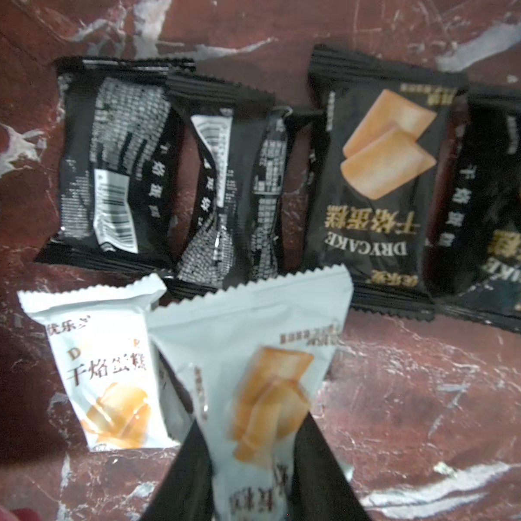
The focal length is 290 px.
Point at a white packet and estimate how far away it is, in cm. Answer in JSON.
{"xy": [113, 373], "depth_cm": 11.7}
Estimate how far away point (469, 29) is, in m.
0.10
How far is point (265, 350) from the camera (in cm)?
7.3
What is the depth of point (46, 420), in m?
0.16
